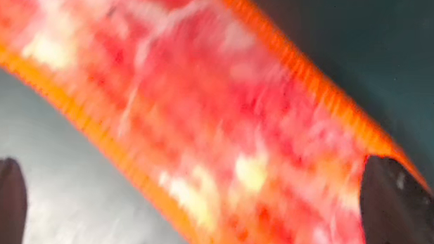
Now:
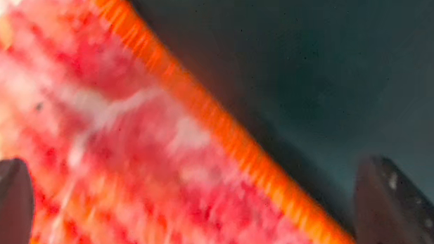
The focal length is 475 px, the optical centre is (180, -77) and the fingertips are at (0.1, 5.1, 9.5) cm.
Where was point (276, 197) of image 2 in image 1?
[311, 89]
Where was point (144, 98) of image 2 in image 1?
[198, 6]
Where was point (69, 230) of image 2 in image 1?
[135, 123]
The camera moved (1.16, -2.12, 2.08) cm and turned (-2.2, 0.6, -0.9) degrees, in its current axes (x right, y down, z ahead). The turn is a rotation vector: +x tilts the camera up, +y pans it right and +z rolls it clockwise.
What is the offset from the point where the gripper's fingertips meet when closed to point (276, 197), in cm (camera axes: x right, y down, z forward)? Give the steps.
Same point in image 1: (311, 89)
Lens distortion: small
Corrected for the turn = (311, 89) rotated by (2.2, -0.6, 0.9) degrees = (302, 70)
Shift in y = 70 - 197 = -127 px
Pixels from centre = 70 - (-77) = 147 px
Depth = (focal length * move down - pixels from centre * move ahead) / shift = (475 * (-2.12) - 147 * 2.08) / (-127) = (-1007 - 305.76) / (-127) = -1312.76 / (-127) = 10.3 cm
Right of the camera ~ 2.1 cm
Down from the camera ~ 5.5 cm
From the fingertips = (right, down, depth) - fingertips = (2.1, 5.5, 10.3) - (0.1, 5.1, 9.5) = (2.0, 0.4, 0.8) cm
Between the fingers? maybe
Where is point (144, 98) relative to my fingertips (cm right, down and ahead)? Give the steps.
Same point in image 1: (198, 6)
Lens distortion: small
Corrected for the turn = (198, 6) rotated by (2.2, -0.6, 0.9) degrees = (192, -12)
Shift in y = -12 - 98 = -110 px
Pixels from centre = -12 - (-77) = 65 px
Depth = (focal length * move down - pixels from centre * move ahead) / shift = (475 * (-2.12) - 65 * 2.08) / (-110) = (-1007 - 135.2) / (-110) = -1142.2 / (-110) = 10.4 cm
Right of the camera ~ -0.8 cm
Down from the camera ~ 3.6 cm
From the fingertips = (right, down, depth) - fingertips = (-0.8, 3.6, 10.4) - (0.1, 5.1, 9.5) = (-0.9, -1.5, 0.9) cm
Between the fingers? maybe
